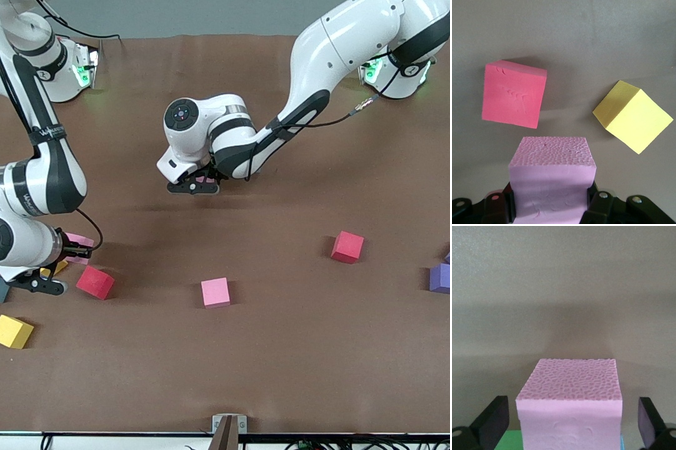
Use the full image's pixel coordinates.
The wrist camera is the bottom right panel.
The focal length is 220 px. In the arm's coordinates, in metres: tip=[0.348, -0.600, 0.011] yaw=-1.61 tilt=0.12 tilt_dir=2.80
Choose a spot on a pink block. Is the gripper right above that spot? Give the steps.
Pink block: at (569, 415)
Where the gripper would land: (573, 409)
Error right in the image ≈ 0.003 m
Error up in the image ≈ 0.023 m (as if seen from straight overhead; perspective puts the point's pixel below the landing spot)
Image right, in the arm's axes = (cos(yaw), sin(yaw)) = (cos(-1.61), sin(-1.61)) = (-0.039, -0.999)
Image up, in the arm's axes = (-sin(yaw), cos(yaw)) = (0.999, -0.039)
Move = error right × image right + error up × image up = 0.003 × (-0.039, -0.999) + 0.023 × (0.999, -0.039) = (0.023, -0.004) m
New position = tip + move = (0.348, -0.600) + (0.023, -0.004) = (0.371, -0.604) m
Length of the move = √(0.023² + (-0.004)²) = 0.023 m
Lined up (within 0.02 m)? 0.023 ≥ 0.02, so no
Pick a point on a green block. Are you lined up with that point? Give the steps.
Green block: at (511, 446)
Where the gripper would land: (573, 409)
Error right in the image ≈ -0.052 m
Error up in the image ≈ -0.034 m
Image right, in the arm's axes = (cos(yaw), sin(yaw)) = (cos(-1.61), sin(-1.61)) = (-0.039, -0.999)
Image up, in the arm's axes = (-sin(yaw), cos(yaw)) = (0.999, -0.039)
Move = error right × image right + error up × image up = -0.052 × (-0.039, -0.999) + (-0.034) × (0.999, -0.039) = (-0.032, 0.053) m
New position = tip + move = (0.348, -0.600) + (-0.032, 0.053) = (0.316, -0.547) m
Length of the move = √((-0.032)² + 0.053²) = 0.062 m
Lined up (within 0.02 m)? 0.062 ≥ 0.02, so no
